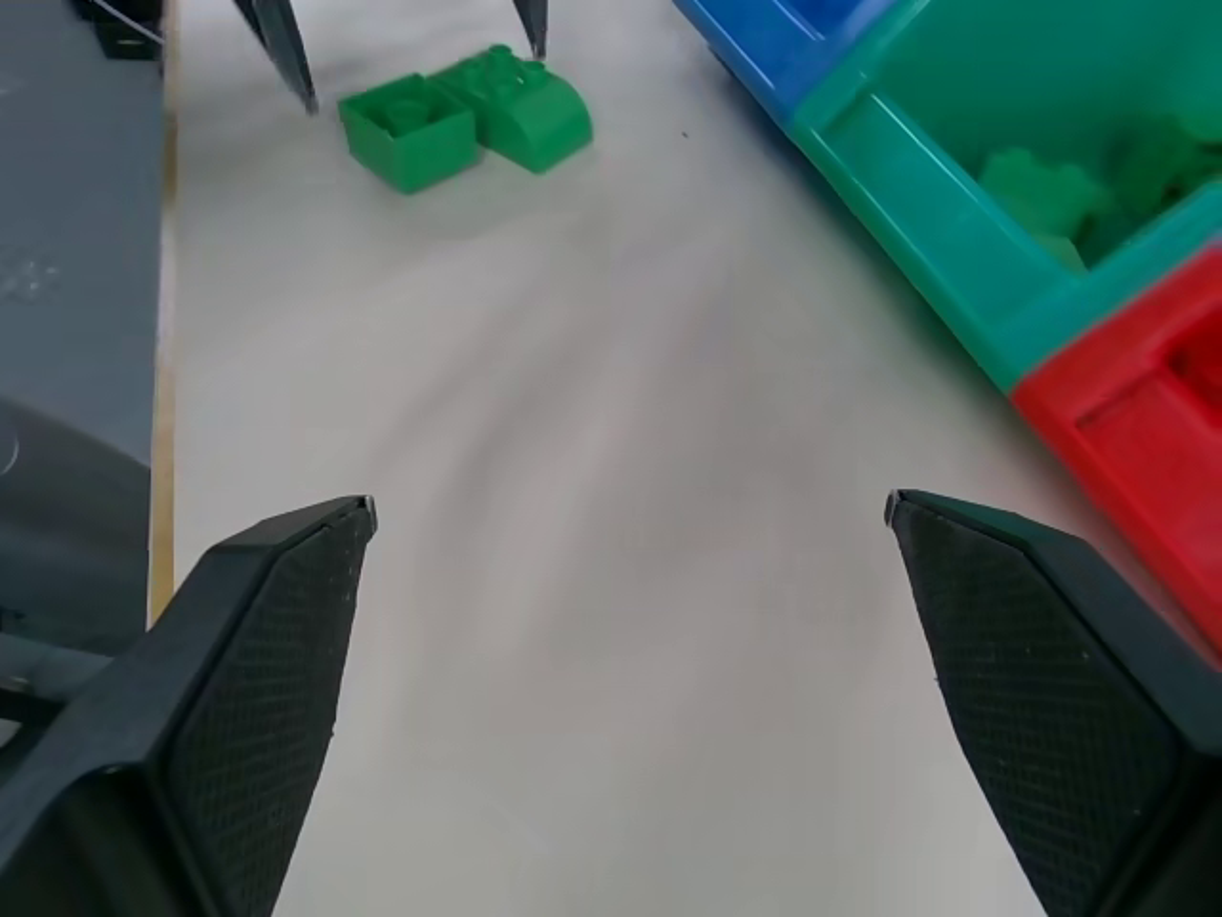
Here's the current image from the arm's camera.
Estimate the green blocks's real width, not how big it looks in the image. Round it. Answer in a sentence.
I'd estimate 4 cm.

What depth would a depth sensor at the camera report for the bins? Round it. Tell me briefly.
Estimated at 19 cm.

Let me know the depth of the green blocks. Round it. Tell me briefly.
24 cm, roughly.

